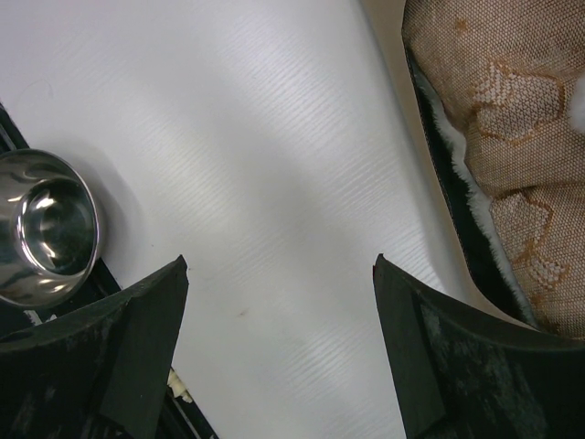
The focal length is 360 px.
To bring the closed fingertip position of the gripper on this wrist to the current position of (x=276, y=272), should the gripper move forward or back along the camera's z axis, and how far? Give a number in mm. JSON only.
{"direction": "forward", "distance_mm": 164}

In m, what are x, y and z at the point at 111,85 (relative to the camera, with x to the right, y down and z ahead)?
(-0.172, -0.128, 0.334)

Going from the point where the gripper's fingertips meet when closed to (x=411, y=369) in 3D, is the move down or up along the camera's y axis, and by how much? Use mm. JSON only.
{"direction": "down", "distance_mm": 23}

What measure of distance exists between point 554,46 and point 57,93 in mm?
403

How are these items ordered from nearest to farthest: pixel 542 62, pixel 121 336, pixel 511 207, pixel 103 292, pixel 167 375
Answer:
pixel 121 336 < pixel 167 375 < pixel 542 62 < pixel 511 207 < pixel 103 292

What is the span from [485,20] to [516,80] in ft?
0.13

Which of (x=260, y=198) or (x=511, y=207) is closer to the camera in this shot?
(x=511, y=207)

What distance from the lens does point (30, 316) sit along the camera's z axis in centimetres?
34.5

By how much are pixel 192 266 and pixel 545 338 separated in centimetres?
29.1

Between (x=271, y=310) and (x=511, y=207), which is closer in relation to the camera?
(x=511, y=207)

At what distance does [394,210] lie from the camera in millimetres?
298

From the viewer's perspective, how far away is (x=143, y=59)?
0.33 metres

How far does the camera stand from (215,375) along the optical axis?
0.32 meters

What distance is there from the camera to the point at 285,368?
31.2 cm

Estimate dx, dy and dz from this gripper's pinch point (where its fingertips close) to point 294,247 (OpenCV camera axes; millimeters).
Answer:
(6, 3, 161)

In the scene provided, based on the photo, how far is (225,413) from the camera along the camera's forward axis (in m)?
0.32

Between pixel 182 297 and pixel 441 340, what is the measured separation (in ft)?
0.33

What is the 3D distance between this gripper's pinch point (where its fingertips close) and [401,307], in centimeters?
5.5

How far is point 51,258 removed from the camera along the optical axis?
0.34 metres

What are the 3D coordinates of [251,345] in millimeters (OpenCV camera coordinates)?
(-38, 109, 316)

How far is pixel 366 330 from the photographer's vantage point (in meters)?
0.30

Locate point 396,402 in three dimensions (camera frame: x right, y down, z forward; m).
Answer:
(0.085, 0.152, 0.299)

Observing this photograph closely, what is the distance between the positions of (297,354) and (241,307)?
0.06 metres

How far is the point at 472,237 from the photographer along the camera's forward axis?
262mm

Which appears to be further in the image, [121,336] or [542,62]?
[542,62]

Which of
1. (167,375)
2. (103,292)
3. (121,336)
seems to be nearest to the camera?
(121,336)

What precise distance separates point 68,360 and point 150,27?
0.34 meters
